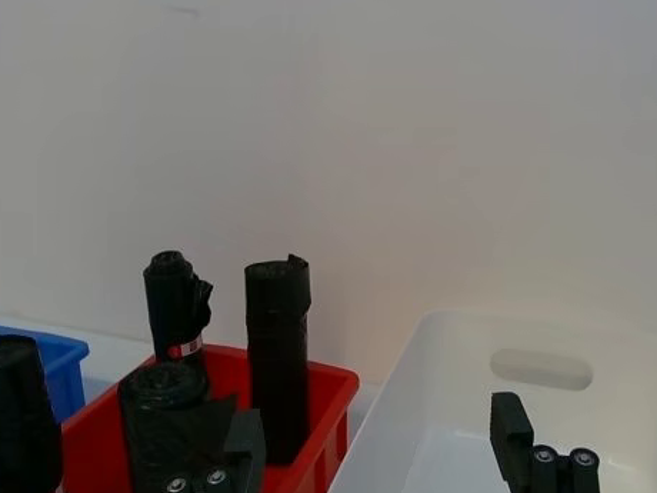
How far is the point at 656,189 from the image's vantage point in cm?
41.9

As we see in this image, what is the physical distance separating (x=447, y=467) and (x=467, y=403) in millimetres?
57

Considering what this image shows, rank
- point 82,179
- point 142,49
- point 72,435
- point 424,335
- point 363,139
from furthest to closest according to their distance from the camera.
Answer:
point 82,179, point 142,49, point 363,139, point 424,335, point 72,435

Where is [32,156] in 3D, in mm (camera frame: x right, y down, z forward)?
(-321, -98, 626)

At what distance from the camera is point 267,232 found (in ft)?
1.816

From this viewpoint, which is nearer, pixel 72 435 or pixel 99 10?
pixel 72 435

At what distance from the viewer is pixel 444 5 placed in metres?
0.431

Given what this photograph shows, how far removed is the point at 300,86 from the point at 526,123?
0.641 feet

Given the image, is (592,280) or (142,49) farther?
(142,49)

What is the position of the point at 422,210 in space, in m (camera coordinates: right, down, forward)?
(0.083, -0.032, 0.492)

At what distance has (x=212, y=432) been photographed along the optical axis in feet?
0.871

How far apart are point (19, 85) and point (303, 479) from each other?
506 millimetres

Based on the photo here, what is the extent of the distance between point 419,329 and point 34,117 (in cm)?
46.3

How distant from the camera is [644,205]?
0.426 m

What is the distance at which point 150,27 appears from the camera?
528 millimetres

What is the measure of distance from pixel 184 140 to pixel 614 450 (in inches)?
18.36

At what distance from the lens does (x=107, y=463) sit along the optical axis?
16.89 inches

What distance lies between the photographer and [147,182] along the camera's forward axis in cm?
58.4

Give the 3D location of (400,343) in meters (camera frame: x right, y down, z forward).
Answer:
(0.070, 0.094, 0.544)

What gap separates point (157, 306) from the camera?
1.450 ft

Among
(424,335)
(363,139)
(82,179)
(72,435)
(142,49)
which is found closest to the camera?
(72,435)

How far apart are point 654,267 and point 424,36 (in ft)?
0.866
